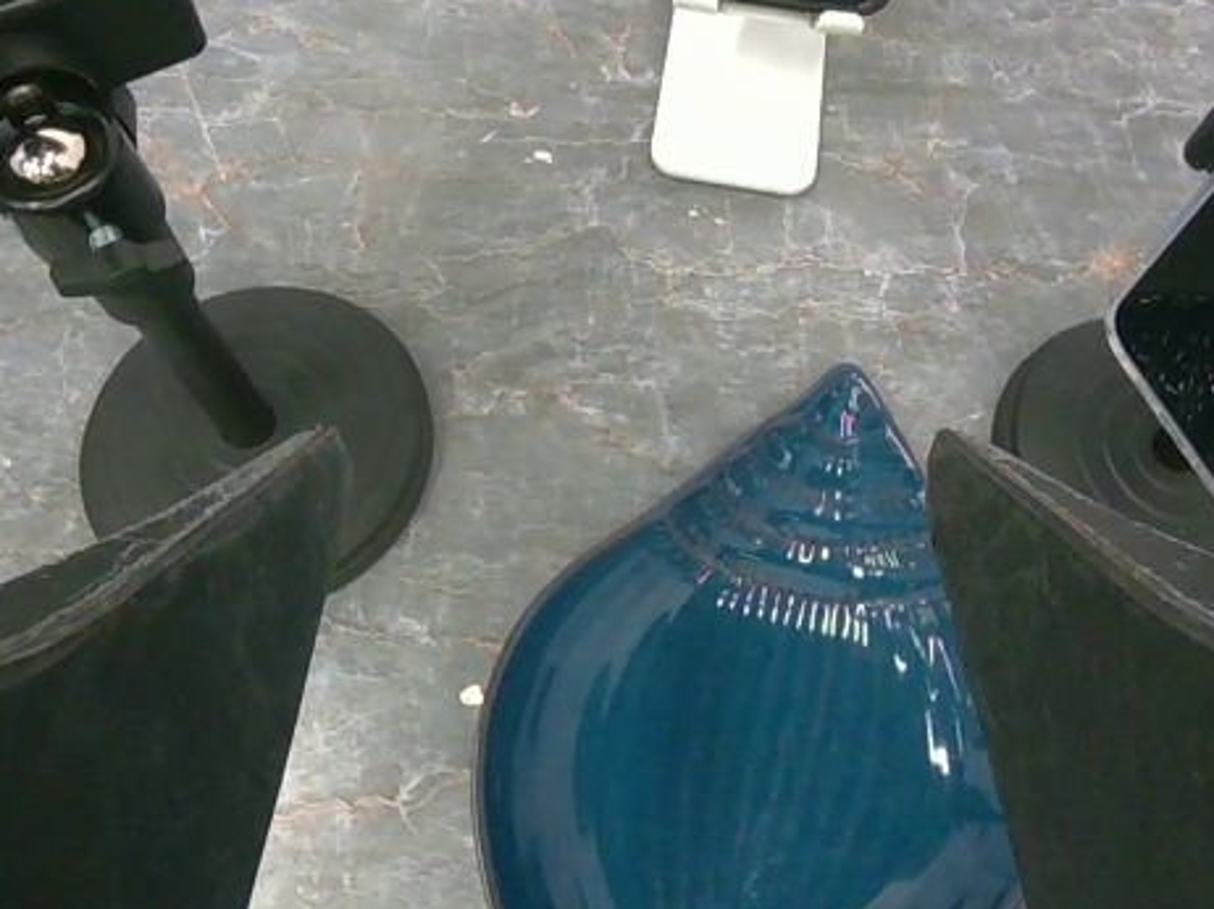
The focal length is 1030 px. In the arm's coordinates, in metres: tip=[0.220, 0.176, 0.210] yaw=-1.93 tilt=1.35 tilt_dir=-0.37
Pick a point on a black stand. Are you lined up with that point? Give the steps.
Black stand: pixel (48, 35)
Where the gripper would land if lowered vertically: (606, 659)
Error right in the picture ≈ -0.111 m
Error up in the picture ≈ 0.086 m
Picture right, in the arm's axes = (cos(yaw), sin(yaw)) = (cos(-1.93), sin(-1.93)) = (-0.352, -0.936)
Picture up, in the arm's axes = (-sin(yaw), cos(yaw)) = (0.936, -0.352)
Move = error right * picture right + error up * picture up = -0.111 * (-0.352, -0.936) + 0.086 * (0.936, -0.352) = (0.120, 0.074) m
Target = tip + move = (0.220, 0.176) + (0.120, 0.074) = (0.340, 0.250) m
Length of the move = sqrt(0.120^2 + 0.074^2) = 0.141 m
Lined up (within 0.02 m)? 0.141 >= 0.02, so no
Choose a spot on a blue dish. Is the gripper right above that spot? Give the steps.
Blue dish: pixel (731, 750)
Where the gripper would land if lowered vertically: (606, 659)
Error right in the picture ≈ 0.038 m
Error up in the picture ≈ -0.024 m
Picture right, in the arm's axes = (cos(yaw), sin(yaw)) = (cos(-1.93), sin(-1.93)) = (-0.352, -0.936)
Picture up, in the arm's axes = (-sin(yaw), cos(yaw)) = (0.936, -0.352)
Move = error right * picture right + error up * picture up = 0.038 * (-0.352, -0.936) + (-0.024) * (0.936, -0.352) = (-0.036, -0.027) m
Target = tip + move = (0.220, 0.176) + (-0.036, -0.027) = (0.184, 0.149) m
Length of the move = sqrt((-0.036)^2 + (-0.027)^2) = 0.045 m
Lined up (within 0.02 m)? 0.045 >= 0.02, so no
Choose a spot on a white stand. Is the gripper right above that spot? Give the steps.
White stand: pixel (737, 124)
Where the gripper would land if lowered vertically: (606, 659)
Error right in the picture ≈ 0.050 m
Error up in the picture ≈ 0.209 m
Picture right, in the arm's axes = (cos(yaw), sin(yaw)) = (cos(-1.93), sin(-1.93)) = (-0.352, -0.936)
Picture up, in the arm's axes = (-sin(yaw), cos(yaw)) = (0.936, -0.352)
Move = error right * picture right + error up * picture up = 0.050 * (-0.352, -0.936) + 0.209 * (0.936, -0.352) = (0.178, -0.120) m
Target = tip + move = (0.220, 0.176) + (0.178, -0.120) = (0.398, 0.056) m
Length of the move = sqrt(0.178^2 + (-0.120)^2) = 0.215 m
Lined up (within 0.02 m)? 0.215 >= 0.02, so no
